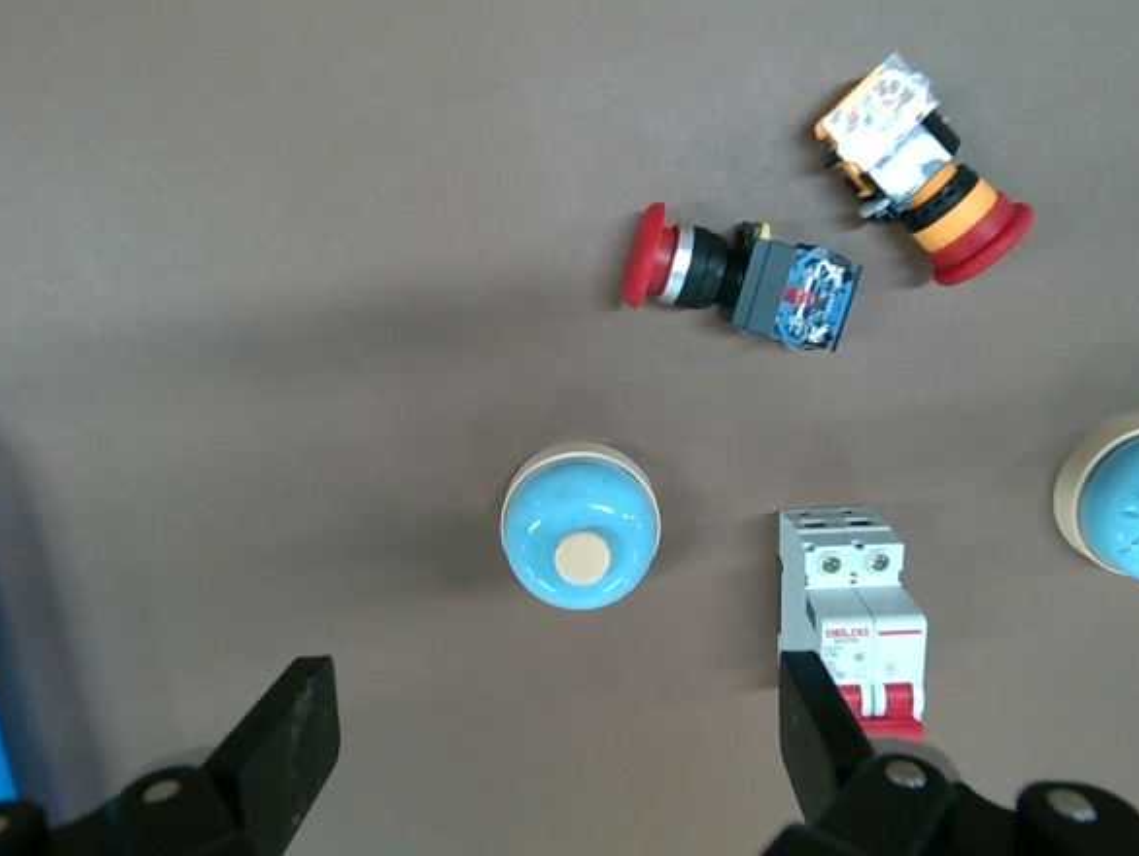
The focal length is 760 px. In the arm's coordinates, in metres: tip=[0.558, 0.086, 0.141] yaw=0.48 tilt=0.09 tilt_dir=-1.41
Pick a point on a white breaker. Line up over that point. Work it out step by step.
White breaker: pixel (846, 607)
Where the gripper would land: (582, 493)
Gap right in the image ~ 0.092 m
Gap up in the image ~ -0.035 m
Image right, in the arm's axes = (cos(yaw), sin(yaw)) = (cos(0.48), sin(0.48)) = (0.887, 0.462)
Image up, in the arm's axes = (-sin(yaw), cos(yaw)) = (-0.462, 0.887)
Move = gap right * image right + gap up * image up = 0.092 * (0.887, 0.462) + (-0.035) * (-0.462, 0.887) = (0.098, 0.011) m
Goal = tip + move = (0.558, 0.086) + (0.098, 0.011) = (0.656, 0.097) m
Length of the move = sqrt(0.098**2 + 0.011**2) = 0.099 m
Lined up to begin with (within 0.02 m)? 0.099 >= 0.02, so no
